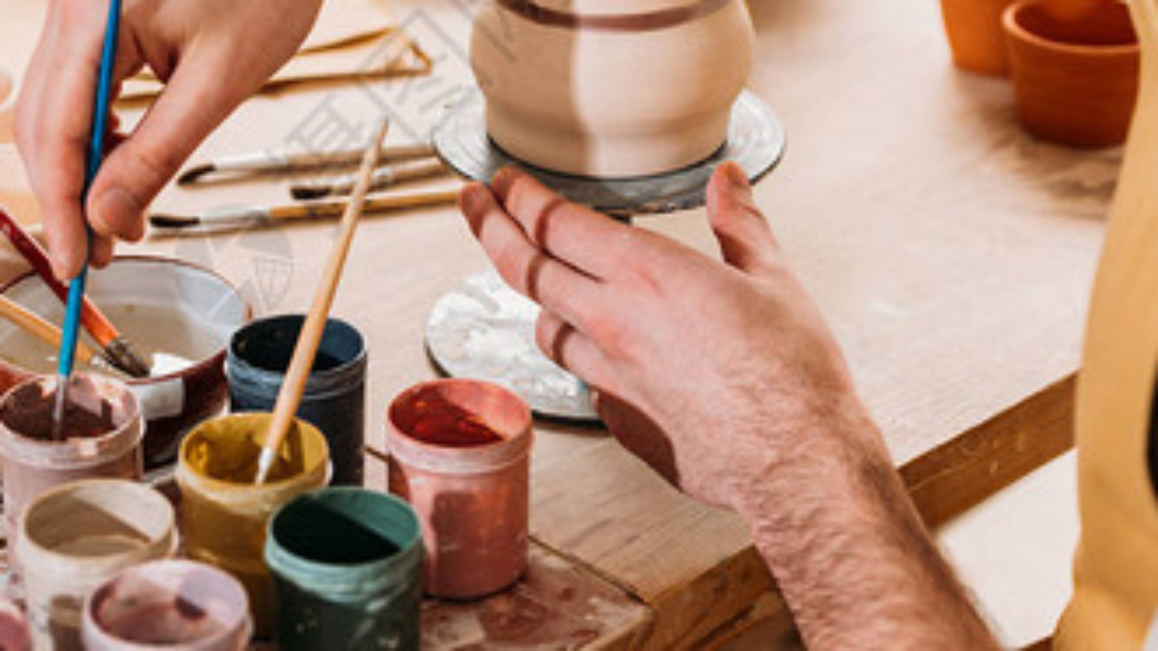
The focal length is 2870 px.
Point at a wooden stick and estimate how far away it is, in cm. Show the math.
Location: (320, 313)
Opposite edges: (260, 481), (386, 120)
Span in pixels = √((386 - 260)² + (481 - 120)²) = 382 px
True span ≈ 13.5 cm
Distance from the camera = focal length · true span / span in pixels = 2870 · 13.5 / 382 = 101.4 cm
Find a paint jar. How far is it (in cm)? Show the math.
Location: (239, 498)
Opposite edges: (253, 414), (253, 628)
Span in pixels = 628 - 414 = 214 px
True span ≈ 7.4 cm
Distance from the camera = focal length · true span / span in pixels = 2870 · 7.4 / 214 = 99.2 cm
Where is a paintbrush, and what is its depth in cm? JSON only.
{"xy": [89, 180], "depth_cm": 110.1}
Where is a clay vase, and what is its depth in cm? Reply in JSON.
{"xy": [613, 26], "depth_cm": 112.9}
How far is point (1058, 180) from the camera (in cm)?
136.9
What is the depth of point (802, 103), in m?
1.44
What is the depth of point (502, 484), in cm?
102.9
